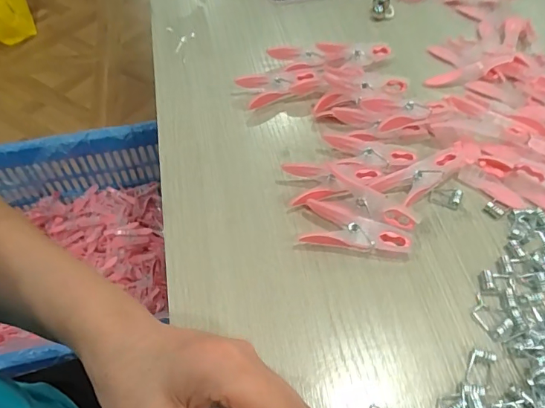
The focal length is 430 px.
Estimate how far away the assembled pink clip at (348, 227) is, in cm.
31.2
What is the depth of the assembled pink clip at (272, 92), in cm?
39.6
